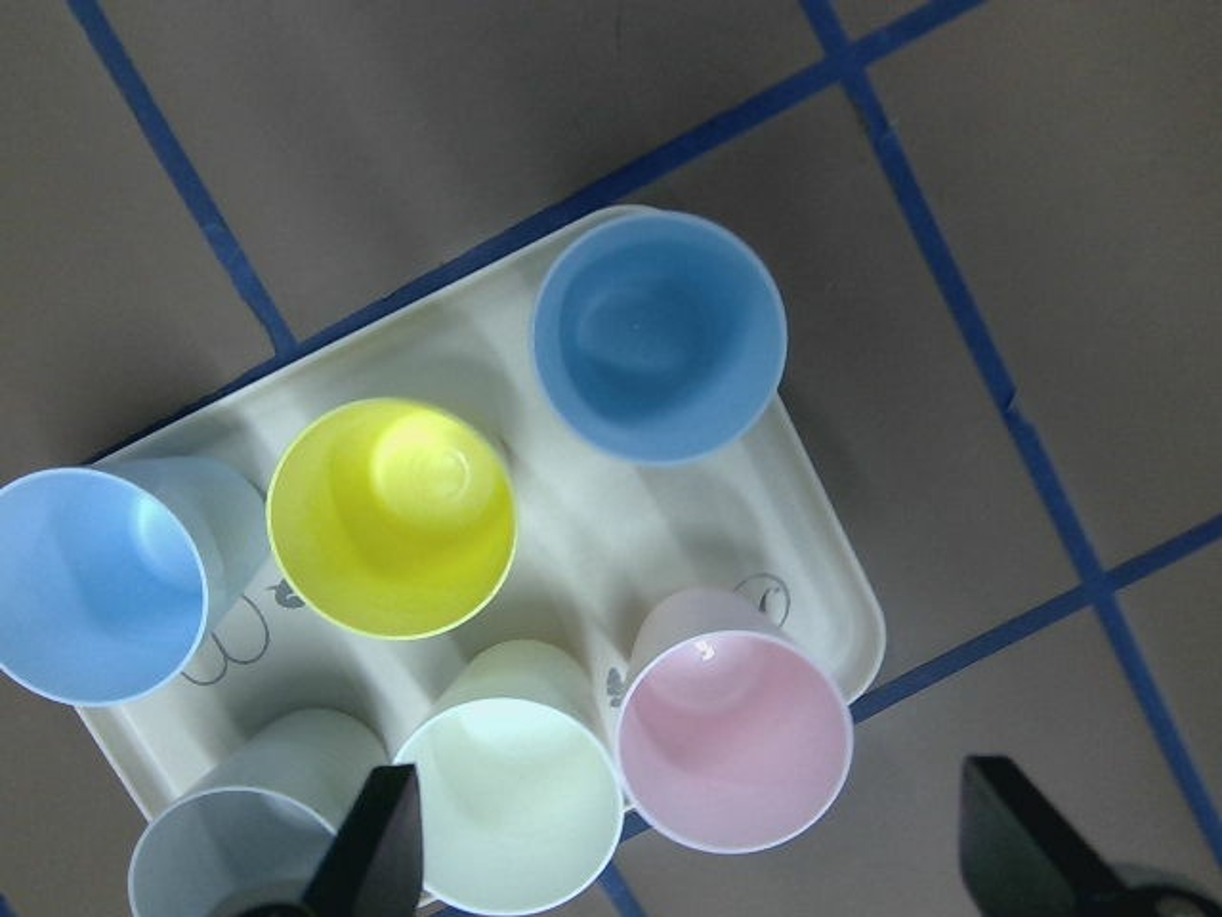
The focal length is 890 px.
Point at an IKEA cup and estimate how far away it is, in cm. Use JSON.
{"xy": [125, 554], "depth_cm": 33.9}
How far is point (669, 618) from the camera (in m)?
0.330
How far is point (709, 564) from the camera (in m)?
0.360
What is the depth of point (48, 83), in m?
0.328
